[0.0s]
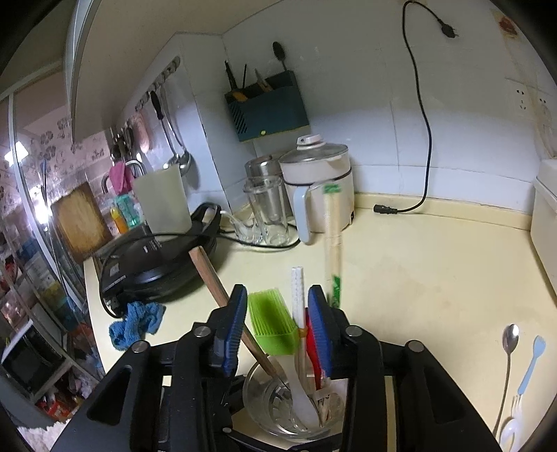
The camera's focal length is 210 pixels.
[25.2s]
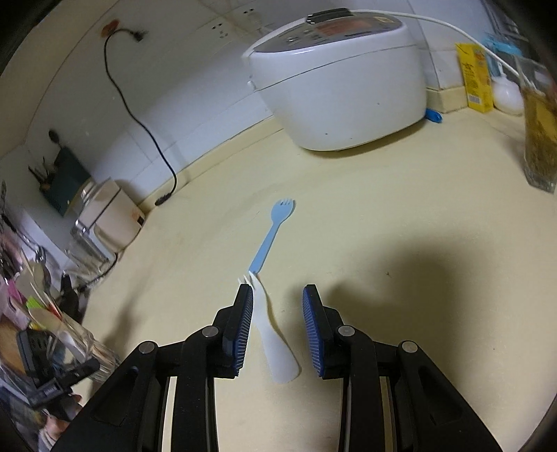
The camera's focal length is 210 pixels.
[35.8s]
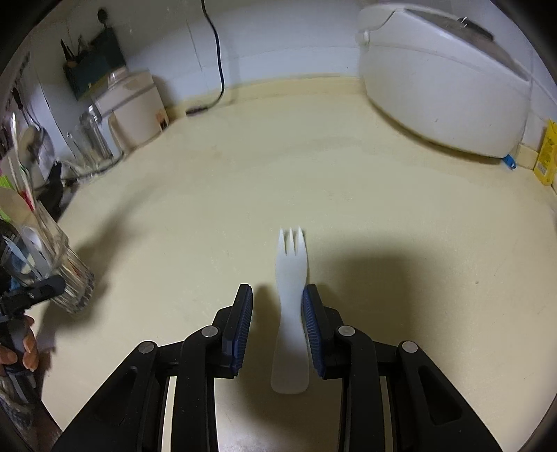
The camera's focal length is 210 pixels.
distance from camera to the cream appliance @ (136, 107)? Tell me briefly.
It's about 353mm away.
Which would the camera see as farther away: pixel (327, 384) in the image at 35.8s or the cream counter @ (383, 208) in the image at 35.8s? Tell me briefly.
The cream counter @ (383, 208) in the image at 35.8s is more distant.
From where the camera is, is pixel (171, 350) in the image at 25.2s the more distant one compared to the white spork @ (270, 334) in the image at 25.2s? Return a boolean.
False
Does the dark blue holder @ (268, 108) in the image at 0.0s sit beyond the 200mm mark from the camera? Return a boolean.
True
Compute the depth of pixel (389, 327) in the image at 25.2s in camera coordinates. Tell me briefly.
Estimated at 119mm.
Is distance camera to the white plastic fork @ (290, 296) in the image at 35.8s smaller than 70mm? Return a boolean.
False
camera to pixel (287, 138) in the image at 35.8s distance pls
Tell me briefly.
The depth is 273mm.
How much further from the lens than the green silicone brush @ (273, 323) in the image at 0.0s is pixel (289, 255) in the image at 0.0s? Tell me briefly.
The gap is 339mm.
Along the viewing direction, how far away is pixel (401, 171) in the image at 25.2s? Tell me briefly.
It's roughly 205mm from the lens.
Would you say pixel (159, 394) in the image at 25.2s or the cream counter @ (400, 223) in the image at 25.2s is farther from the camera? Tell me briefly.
My answer is the cream counter @ (400, 223) in the image at 25.2s.
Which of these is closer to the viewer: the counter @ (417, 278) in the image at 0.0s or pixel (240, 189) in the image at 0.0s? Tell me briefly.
It looks like the counter @ (417, 278) in the image at 0.0s is nearer.
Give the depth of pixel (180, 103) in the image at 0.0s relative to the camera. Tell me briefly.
Roughly 504mm from the viewpoint.
